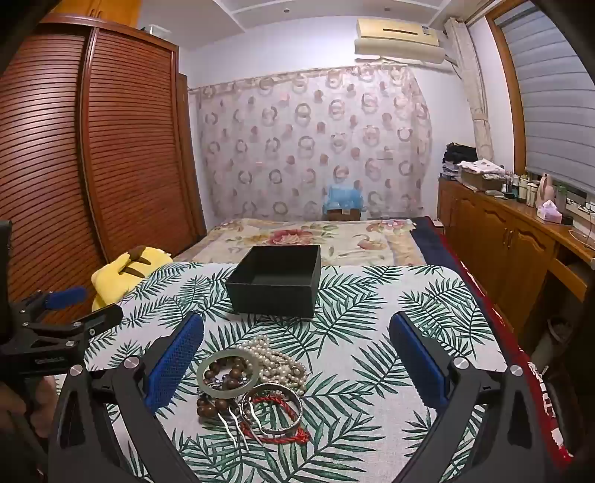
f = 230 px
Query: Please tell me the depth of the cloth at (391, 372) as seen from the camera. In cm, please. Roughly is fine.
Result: 22 centimeters
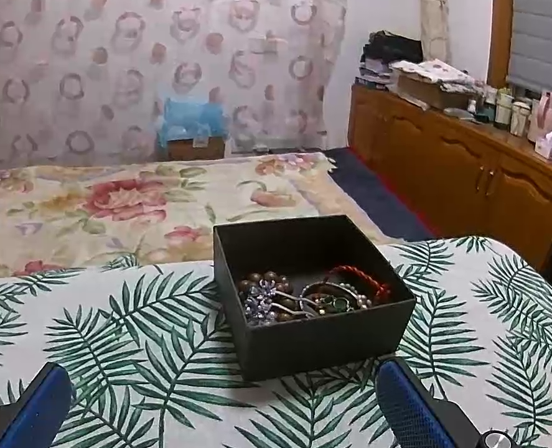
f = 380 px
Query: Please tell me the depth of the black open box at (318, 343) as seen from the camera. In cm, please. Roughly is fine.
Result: 25 centimeters
